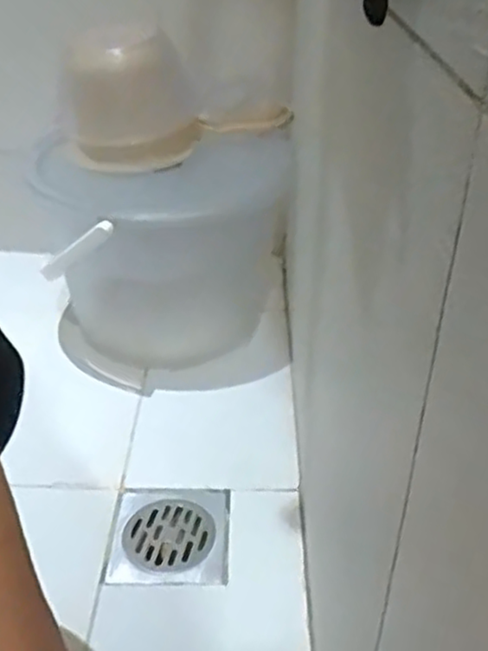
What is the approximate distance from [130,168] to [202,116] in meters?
0.15

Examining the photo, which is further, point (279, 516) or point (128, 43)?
point (128, 43)

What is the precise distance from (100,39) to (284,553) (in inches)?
22.09

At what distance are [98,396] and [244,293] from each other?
207mm

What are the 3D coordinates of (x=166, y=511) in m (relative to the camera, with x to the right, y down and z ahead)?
(-0.071, 0.169, 0.645)

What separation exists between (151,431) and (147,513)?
0.540 feet

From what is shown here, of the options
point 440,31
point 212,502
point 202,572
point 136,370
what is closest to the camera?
point 440,31

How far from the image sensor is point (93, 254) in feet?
2.58

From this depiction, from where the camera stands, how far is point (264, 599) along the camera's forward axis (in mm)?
579

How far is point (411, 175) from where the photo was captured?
232 millimetres

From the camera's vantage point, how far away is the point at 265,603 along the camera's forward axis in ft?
1.89

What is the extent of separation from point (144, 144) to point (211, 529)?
394mm

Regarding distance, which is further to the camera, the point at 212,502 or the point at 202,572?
the point at 212,502

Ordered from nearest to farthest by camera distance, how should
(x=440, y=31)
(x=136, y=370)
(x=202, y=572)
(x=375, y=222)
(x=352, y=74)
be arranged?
(x=440, y=31) → (x=375, y=222) → (x=352, y=74) → (x=202, y=572) → (x=136, y=370)

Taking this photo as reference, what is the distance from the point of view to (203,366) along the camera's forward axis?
2.619 ft

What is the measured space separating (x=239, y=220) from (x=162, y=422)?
0.26m

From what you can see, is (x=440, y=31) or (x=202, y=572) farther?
(x=202, y=572)

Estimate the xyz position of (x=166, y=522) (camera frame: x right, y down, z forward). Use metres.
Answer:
(-0.070, 0.177, 0.638)

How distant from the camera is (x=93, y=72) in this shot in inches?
28.62

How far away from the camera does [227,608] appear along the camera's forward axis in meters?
0.57

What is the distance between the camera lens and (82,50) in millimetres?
741

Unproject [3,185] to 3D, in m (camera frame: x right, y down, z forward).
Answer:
(-0.305, -0.178, 0.871)

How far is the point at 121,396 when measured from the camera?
0.78 m
